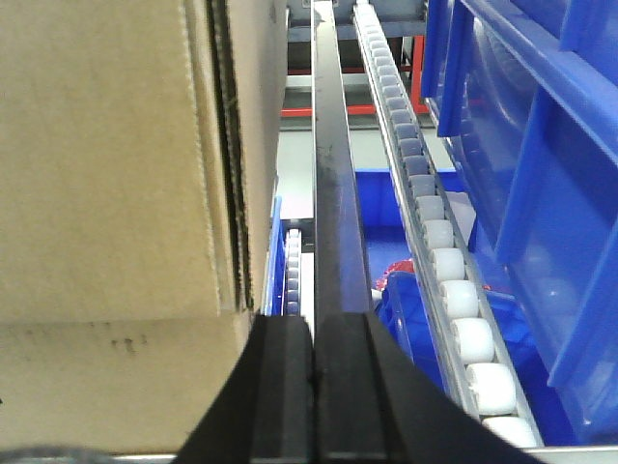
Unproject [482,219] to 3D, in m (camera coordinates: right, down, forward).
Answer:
(0.157, 0.003, 0.430)

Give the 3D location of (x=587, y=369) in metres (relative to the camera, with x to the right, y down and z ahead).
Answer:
(0.143, 0.079, 0.245)

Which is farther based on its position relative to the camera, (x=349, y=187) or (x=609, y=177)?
(x=349, y=187)

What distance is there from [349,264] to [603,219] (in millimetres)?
147

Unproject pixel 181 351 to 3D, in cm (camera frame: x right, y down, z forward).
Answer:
(-5.5, 5.9, 20.8)

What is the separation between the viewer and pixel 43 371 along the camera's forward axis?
0.213 metres

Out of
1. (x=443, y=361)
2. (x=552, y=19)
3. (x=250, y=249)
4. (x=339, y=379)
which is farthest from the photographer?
(x=443, y=361)

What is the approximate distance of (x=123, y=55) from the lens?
0.132 m

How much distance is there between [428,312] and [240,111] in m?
0.272

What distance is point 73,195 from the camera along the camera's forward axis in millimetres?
150

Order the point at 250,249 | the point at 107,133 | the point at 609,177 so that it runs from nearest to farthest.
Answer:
the point at 107,133, the point at 250,249, the point at 609,177

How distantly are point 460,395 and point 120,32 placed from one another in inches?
11.40

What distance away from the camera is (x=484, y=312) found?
1.196 feet

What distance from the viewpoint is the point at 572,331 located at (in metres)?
0.241

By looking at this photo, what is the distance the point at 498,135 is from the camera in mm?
372

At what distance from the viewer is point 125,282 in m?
0.166

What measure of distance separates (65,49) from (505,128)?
0.313m

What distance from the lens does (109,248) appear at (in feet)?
0.523

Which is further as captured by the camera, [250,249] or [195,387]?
[195,387]

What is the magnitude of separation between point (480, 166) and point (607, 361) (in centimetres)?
22.4

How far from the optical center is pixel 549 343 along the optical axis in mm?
292

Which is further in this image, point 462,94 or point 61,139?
point 462,94

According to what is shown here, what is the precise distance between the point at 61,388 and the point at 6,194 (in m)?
0.115
